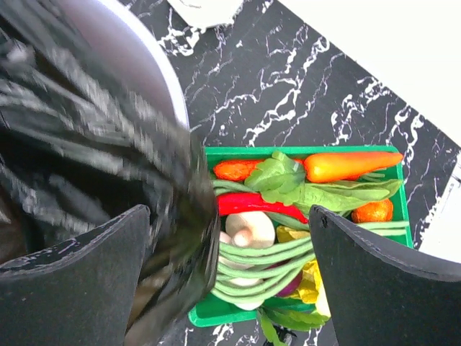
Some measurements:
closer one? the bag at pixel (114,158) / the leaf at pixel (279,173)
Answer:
the bag
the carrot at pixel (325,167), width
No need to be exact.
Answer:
around 4 cm
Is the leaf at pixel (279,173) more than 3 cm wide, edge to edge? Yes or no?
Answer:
yes
